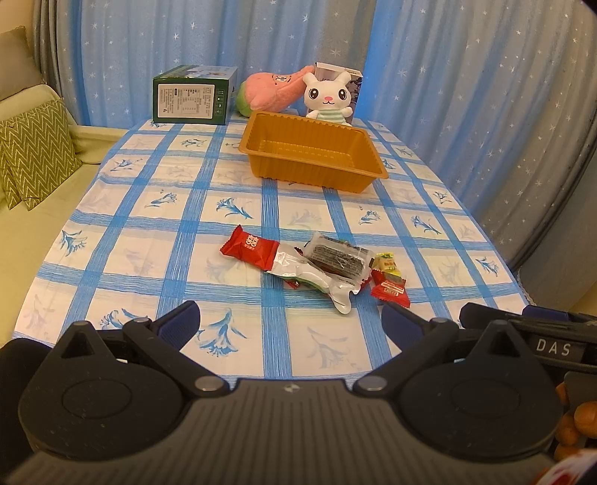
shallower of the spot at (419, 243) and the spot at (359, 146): The spot at (419, 243)
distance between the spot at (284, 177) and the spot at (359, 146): 22.8 centimetres
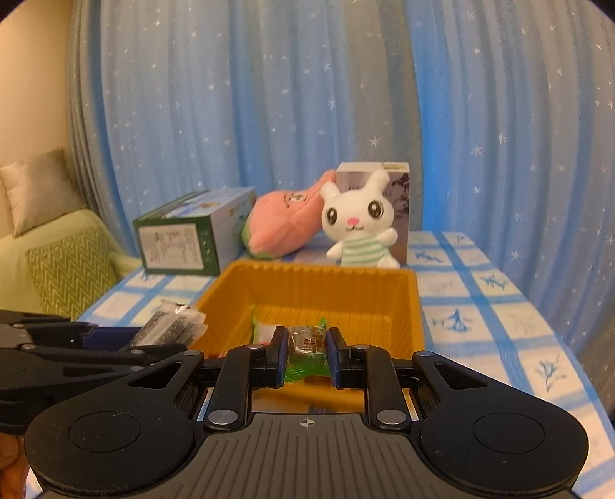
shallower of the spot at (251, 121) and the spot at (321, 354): The spot at (321, 354)
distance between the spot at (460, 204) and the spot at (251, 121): 65.7 centimetres
